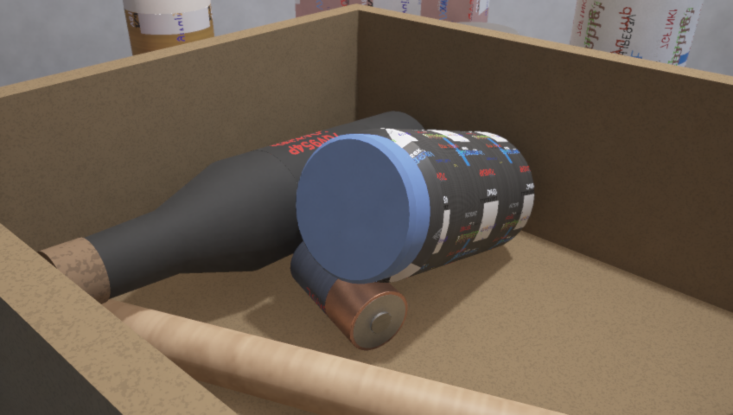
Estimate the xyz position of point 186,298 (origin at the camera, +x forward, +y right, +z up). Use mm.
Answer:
(326, -97, -49)

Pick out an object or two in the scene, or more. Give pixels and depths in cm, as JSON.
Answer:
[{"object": "jar", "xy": [410, 201], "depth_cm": 24.3}]

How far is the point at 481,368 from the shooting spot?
284 mm

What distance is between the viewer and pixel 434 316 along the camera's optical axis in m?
0.316

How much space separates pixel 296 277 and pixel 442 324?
8.0cm

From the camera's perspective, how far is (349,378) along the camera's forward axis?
0.244m

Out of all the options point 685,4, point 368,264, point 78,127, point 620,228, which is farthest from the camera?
point 685,4

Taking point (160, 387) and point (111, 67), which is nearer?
point (160, 387)

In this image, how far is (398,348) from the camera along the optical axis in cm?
29.5

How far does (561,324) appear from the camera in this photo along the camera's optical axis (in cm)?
31.1

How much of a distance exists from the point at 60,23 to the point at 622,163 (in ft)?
2.568

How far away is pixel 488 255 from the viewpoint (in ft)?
1.196

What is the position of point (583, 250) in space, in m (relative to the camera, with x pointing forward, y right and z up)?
(0.366, 0.130, -0.026)

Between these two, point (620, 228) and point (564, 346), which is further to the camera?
point (620, 228)

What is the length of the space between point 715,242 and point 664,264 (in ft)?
0.099

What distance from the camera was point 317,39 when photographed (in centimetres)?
38.8

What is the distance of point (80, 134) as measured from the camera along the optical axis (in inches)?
11.33

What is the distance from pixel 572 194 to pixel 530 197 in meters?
0.035
